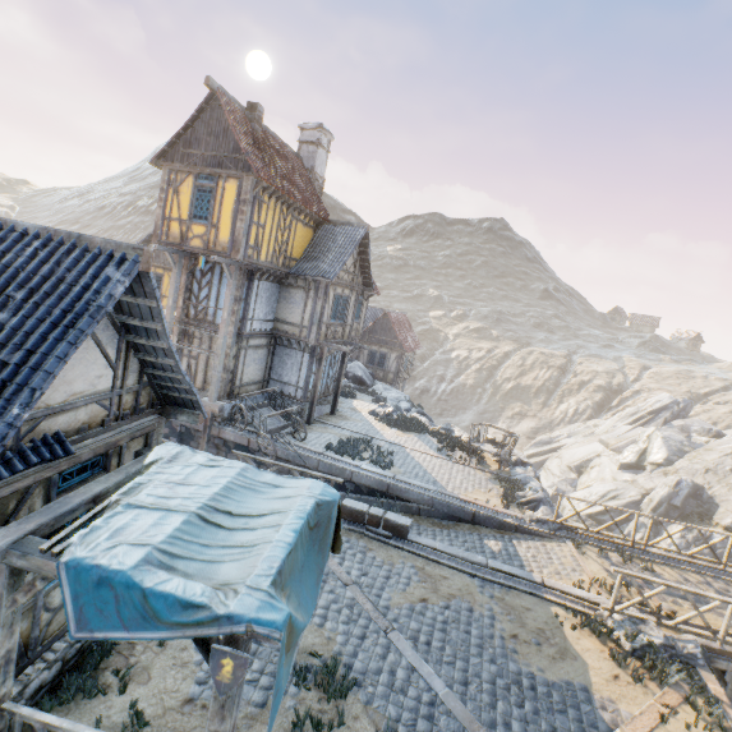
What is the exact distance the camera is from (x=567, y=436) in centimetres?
4909

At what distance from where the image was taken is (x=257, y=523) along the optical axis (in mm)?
5857

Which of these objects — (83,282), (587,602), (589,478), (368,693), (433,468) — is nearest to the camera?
(83,282)

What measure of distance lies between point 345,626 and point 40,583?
18.6 ft

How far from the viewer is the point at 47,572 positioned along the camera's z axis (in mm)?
4450

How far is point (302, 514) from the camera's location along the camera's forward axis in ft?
19.9

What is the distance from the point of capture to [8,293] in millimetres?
4945

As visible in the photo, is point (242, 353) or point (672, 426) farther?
point (672, 426)

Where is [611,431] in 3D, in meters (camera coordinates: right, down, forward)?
(26.46, 6.91, 44.30)

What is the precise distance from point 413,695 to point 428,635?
4.78ft

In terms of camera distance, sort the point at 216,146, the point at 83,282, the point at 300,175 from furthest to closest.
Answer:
1. the point at 300,175
2. the point at 216,146
3. the point at 83,282

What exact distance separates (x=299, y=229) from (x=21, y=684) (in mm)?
16777

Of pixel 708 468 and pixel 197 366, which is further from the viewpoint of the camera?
pixel 708 468

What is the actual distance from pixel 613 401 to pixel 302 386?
51565 millimetres

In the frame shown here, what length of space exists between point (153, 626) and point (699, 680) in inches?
431

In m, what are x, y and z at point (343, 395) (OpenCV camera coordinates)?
(-1.51, 1.86, 26.89)

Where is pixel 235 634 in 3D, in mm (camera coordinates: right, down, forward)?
(-1286, 2636, 4154)

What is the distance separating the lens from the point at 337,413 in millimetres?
23010

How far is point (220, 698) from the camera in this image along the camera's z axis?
14.1 feet

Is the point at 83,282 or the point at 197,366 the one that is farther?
the point at 197,366

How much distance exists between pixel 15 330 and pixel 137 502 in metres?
2.56

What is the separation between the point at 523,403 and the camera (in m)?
58.2

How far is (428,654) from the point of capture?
26.6ft
